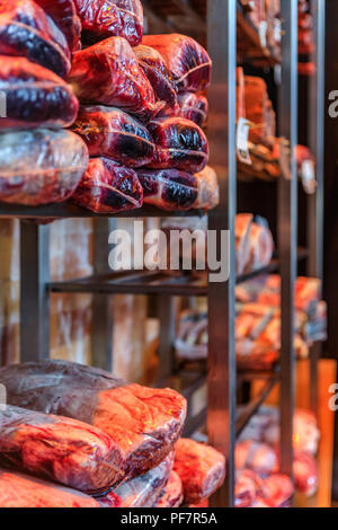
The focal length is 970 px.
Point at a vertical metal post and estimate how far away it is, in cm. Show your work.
Position in the image: (34, 291)
Endpoints: (34, 223), (34, 360)
Size in the image = 360 - 223 = 137 px
True size ≈ 37.9 cm
Depth = focal length × true size / size in the image = 970 × 37.9 / 137 = 268.3 cm
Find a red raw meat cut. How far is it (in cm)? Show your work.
Position in the image: (114, 78)
Endpoints: (77, 52), (158, 111)
Size in the image = √((158 - 77)² + (111 - 52)²) = 100 px
True size ≈ 20.2 cm
Depth = focal length × true size / size in the image = 970 × 20.2 / 100 = 195.9 cm
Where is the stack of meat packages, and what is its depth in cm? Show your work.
Position in the image: (268, 458)
Endpoints: (247, 505), (304, 411)
Size in the image = √((304 - 247)² + (505 - 411)²) = 110 px
True size ≈ 43.5 cm
Depth = focal length × true size / size in the image = 970 × 43.5 / 110 = 383.6 cm
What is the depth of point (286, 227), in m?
3.620
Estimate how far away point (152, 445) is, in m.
2.074
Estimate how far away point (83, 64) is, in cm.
193.7
